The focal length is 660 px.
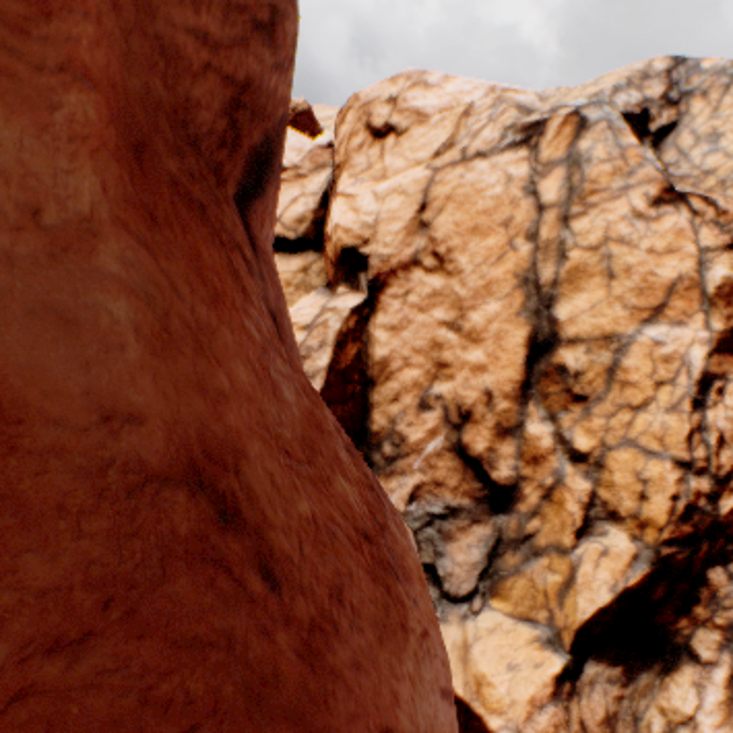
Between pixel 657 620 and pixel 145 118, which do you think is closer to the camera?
pixel 145 118

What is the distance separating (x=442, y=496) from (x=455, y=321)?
525cm

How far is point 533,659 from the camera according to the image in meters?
16.1

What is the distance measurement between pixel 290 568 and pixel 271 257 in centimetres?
227

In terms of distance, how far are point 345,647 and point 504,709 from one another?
14938 millimetres

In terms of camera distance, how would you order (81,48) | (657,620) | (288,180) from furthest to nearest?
(288,180)
(657,620)
(81,48)

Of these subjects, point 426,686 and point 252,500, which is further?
point 426,686

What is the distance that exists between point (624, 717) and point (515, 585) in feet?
14.4

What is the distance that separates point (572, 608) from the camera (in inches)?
647

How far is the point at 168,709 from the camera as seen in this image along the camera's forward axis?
4.86ft

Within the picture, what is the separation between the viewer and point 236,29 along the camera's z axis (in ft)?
9.55

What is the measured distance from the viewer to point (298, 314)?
22.3 meters

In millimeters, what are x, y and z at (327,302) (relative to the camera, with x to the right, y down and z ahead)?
(-1266, -1889, 22032)

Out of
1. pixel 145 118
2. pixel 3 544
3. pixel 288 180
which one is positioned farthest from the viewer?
pixel 288 180

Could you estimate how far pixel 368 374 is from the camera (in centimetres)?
2090

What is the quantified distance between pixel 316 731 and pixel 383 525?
180 cm

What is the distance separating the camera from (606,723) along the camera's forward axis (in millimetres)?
15753

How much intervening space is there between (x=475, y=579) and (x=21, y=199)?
1877 cm

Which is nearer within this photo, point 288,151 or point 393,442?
point 393,442

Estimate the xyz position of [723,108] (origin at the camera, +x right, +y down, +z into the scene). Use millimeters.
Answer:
(10096, -7050, 20260)

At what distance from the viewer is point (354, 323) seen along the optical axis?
20.9 meters

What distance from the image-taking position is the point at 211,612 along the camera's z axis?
5.50 ft

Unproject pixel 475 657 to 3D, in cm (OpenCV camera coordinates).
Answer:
(296, 787, 1674)
